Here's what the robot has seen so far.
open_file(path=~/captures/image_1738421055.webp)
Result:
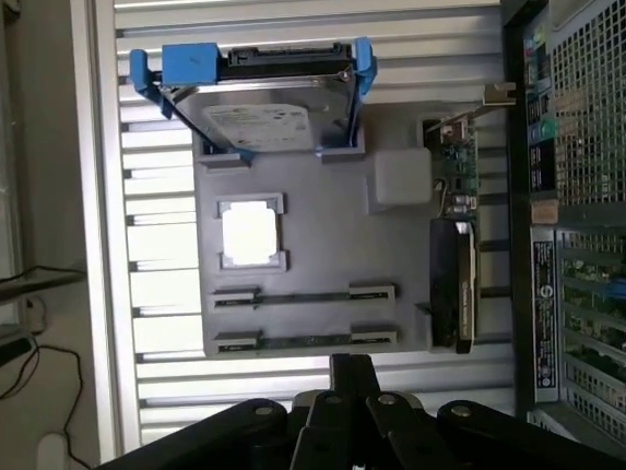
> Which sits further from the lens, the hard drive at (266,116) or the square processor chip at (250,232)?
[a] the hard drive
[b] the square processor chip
[b] the square processor chip
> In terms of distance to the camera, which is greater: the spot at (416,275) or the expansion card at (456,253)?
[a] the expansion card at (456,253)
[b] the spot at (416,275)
[b] the spot at (416,275)
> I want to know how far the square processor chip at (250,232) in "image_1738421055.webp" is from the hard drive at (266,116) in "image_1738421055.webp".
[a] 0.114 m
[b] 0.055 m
[a] 0.114 m
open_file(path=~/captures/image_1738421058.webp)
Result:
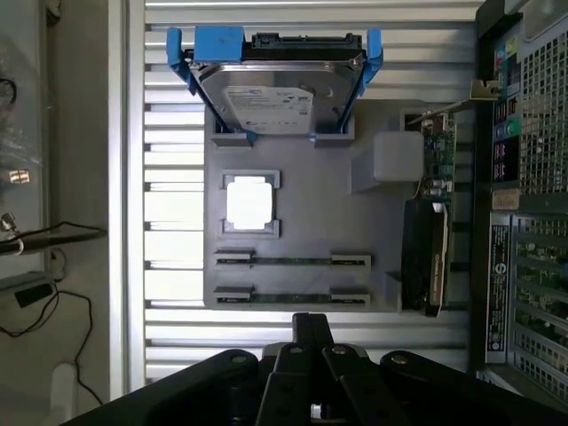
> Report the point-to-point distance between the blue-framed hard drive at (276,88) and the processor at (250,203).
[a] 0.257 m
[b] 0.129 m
[b] 0.129 m
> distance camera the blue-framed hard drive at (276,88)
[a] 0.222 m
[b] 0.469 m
[a] 0.222 m
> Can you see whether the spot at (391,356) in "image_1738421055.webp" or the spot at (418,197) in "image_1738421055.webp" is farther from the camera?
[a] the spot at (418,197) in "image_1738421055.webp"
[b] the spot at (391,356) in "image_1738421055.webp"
[b] the spot at (391,356) in "image_1738421055.webp"
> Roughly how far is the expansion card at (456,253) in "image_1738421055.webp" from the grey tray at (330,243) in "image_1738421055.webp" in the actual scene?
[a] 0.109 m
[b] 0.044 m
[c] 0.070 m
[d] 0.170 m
[a] 0.109 m
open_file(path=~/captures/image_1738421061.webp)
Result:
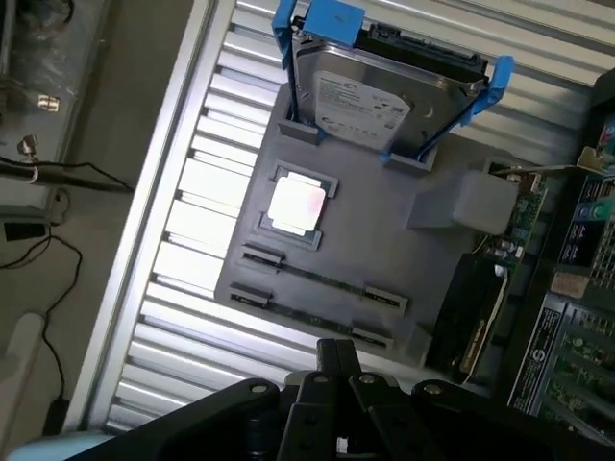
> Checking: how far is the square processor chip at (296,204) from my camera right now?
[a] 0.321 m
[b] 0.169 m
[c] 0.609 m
[a] 0.321 m
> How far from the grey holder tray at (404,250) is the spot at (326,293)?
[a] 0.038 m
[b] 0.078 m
[b] 0.078 m
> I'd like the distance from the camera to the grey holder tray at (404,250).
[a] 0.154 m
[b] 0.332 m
[b] 0.332 m
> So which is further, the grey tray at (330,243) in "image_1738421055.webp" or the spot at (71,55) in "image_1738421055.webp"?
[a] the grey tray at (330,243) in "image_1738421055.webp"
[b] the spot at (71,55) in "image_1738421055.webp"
[b] the spot at (71,55) in "image_1738421055.webp"
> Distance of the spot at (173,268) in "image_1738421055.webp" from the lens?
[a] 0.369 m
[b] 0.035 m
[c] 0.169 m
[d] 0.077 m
[a] 0.369 m
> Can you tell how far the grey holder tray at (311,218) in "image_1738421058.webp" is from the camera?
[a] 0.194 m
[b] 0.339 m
[b] 0.339 m
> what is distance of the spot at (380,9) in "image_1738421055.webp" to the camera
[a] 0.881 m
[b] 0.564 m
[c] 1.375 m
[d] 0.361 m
[d] 0.361 m
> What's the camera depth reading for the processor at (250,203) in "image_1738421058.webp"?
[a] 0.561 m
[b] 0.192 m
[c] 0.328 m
[c] 0.328 m
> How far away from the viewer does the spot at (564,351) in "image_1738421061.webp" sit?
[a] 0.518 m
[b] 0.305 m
[b] 0.305 m
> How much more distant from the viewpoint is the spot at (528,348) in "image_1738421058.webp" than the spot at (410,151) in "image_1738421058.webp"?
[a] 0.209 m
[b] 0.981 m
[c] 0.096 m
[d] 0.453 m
[c] 0.096 m
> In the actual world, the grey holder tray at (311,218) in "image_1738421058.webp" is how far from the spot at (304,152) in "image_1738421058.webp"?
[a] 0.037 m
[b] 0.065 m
[b] 0.065 m
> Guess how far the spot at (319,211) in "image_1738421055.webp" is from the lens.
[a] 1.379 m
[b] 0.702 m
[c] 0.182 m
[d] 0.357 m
[d] 0.357 m
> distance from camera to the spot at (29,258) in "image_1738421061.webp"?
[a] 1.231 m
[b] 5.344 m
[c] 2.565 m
[a] 1.231 m
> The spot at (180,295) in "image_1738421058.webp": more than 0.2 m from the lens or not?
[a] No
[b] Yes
[b] Yes
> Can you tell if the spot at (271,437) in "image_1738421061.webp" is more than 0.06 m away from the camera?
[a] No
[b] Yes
[b] Yes
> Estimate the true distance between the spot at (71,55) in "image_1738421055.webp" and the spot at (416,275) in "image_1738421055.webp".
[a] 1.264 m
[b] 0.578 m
[a] 1.264 m
